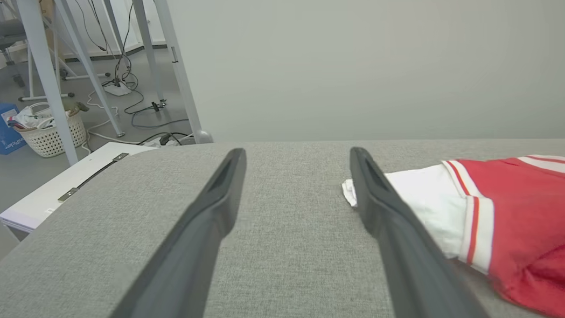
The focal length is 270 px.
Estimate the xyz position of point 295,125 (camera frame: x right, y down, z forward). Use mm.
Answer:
(31, -79, 617)

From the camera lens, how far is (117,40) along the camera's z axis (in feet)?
6.632

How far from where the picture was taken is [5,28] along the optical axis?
1.587 m

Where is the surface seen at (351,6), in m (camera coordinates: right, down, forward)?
(0.125, -0.275, 0.450)

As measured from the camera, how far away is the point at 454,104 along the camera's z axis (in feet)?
1.718

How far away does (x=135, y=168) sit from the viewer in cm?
36.6

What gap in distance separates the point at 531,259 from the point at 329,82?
0.438m

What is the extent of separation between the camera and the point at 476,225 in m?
0.193

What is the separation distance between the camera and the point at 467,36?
44.7 centimetres

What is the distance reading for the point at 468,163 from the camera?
28.3 cm

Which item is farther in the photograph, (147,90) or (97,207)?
(147,90)

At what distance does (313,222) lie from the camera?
245mm

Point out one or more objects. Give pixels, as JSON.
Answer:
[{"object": "floor among pale desk legs", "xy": [86, 88]}, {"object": "white basket", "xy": [53, 134]}]

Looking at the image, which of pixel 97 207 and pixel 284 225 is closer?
pixel 284 225

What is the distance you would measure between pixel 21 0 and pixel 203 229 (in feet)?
3.333

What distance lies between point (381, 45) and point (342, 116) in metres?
0.166

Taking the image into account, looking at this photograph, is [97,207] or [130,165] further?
[130,165]

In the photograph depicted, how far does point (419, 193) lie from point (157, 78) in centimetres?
150.4
